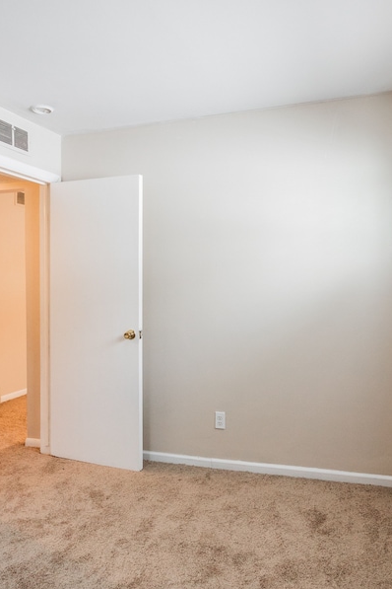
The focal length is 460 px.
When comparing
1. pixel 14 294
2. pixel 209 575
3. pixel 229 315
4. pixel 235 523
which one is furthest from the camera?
pixel 14 294

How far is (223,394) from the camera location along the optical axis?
3.18 meters

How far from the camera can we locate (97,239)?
3.26 meters

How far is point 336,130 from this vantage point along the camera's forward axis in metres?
2.85

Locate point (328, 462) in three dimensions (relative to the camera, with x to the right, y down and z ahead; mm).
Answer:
(863, 1084, 2957)

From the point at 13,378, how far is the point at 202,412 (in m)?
2.91

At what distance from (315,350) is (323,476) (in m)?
0.81

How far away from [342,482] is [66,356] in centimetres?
208

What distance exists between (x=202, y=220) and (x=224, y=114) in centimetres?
74

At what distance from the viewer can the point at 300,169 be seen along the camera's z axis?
2.93 metres

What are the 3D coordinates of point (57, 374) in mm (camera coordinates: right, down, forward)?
(-1012, 584, 3428)

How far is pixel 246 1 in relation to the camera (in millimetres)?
1839

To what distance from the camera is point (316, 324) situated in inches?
115

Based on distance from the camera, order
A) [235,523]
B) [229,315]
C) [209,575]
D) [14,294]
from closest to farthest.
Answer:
[209,575] → [235,523] → [229,315] → [14,294]

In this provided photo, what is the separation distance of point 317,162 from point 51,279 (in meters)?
2.06

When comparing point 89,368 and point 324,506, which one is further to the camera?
point 89,368

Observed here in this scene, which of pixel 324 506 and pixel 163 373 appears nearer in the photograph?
pixel 324 506

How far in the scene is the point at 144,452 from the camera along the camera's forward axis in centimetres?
339

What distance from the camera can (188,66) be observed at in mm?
2425

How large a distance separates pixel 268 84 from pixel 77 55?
1.08m

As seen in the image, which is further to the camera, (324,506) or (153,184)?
(153,184)

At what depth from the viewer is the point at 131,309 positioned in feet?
10.3

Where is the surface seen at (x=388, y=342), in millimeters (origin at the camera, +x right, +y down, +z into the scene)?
(1195, 297, 2789)
